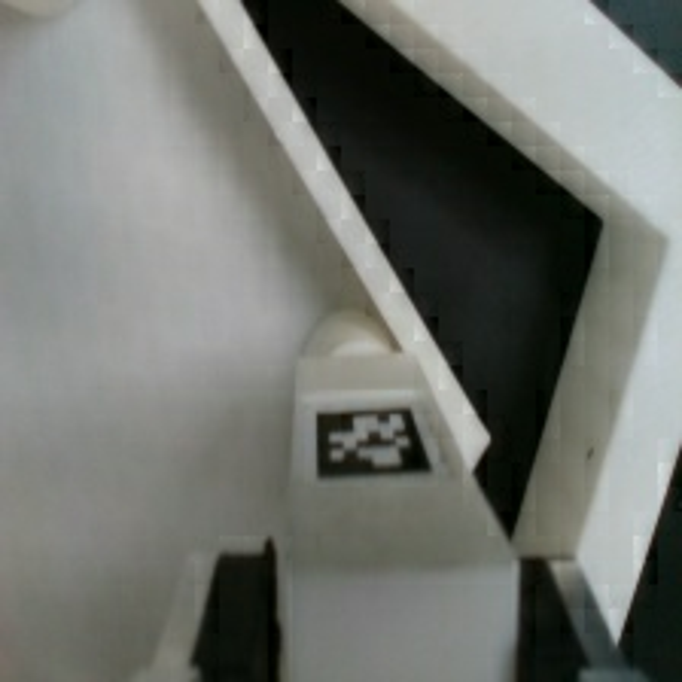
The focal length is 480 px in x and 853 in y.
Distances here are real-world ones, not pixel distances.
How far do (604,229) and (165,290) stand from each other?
0.14 meters

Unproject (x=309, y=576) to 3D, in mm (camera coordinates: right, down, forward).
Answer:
(-5, 17, 62)

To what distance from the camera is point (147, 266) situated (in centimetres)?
14.1

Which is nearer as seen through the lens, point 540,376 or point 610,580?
point 610,580

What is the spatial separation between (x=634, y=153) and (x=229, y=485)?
0.411 feet

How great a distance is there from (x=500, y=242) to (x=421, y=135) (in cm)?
3.2

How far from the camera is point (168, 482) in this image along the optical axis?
0.15 m

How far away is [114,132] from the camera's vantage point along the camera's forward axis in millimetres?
136

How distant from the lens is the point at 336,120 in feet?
0.47

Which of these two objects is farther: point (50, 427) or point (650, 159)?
point (50, 427)

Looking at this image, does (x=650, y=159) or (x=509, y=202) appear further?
(x=509, y=202)

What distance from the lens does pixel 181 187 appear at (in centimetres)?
13.9

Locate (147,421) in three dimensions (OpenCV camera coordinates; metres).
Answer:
(-0.061, 0.015, 0.147)

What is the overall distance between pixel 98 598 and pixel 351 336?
94mm

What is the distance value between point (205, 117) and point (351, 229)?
0.156ft

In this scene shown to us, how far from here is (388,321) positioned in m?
0.13

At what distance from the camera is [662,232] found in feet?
0.41

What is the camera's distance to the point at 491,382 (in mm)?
159

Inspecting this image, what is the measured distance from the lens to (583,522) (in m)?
0.14

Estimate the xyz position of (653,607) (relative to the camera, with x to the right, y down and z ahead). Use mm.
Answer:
(111, 55, 174)

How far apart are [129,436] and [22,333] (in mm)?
34
